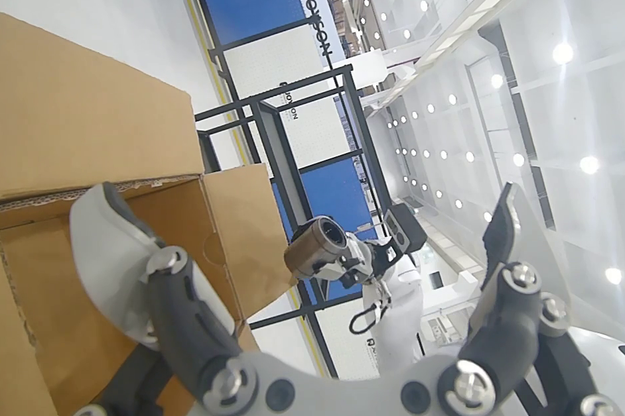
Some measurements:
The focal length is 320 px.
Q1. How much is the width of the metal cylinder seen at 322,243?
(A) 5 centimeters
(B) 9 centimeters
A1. A

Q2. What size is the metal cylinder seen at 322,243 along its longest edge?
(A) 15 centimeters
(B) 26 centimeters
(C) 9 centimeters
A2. C

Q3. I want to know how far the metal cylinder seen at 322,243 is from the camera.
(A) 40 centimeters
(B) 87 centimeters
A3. A

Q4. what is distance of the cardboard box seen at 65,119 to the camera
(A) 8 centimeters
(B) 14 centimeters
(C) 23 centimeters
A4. C

